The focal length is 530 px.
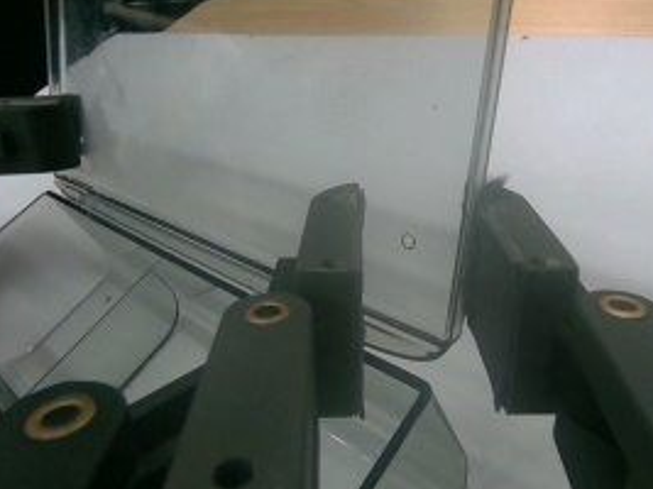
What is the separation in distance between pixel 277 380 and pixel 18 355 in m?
0.20

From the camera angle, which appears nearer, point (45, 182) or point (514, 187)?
point (514, 187)

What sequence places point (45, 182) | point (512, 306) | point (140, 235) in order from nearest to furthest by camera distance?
point (512, 306)
point (140, 235)
point (45, 182)

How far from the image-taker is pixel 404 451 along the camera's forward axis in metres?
0.09

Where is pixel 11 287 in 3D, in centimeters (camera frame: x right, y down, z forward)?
(-11.8, 1.6, 21.1)

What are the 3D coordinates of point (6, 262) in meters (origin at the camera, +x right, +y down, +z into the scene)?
(-0.118, 0.007, 0.208)

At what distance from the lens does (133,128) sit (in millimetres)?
183

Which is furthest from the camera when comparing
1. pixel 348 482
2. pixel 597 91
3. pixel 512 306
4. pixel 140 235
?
pixel 597 91

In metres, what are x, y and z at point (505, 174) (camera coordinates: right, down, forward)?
(0.063, -0.025, 0.183)

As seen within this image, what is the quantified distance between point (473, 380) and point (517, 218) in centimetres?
6.6

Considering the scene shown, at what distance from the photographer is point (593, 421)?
6.6 centimetres

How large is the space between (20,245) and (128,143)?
0.06m

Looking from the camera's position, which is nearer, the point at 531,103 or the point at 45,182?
the point at 531,103

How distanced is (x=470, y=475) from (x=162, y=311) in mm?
116

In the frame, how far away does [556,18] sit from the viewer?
274 mm

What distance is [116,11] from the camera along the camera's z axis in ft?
0.59

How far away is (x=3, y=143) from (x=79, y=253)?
52 mm

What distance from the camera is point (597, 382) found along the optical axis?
62 mm

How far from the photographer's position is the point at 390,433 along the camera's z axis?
0.447 ft

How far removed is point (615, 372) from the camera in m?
0.06

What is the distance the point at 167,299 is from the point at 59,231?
62mm

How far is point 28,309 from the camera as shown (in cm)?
21.7
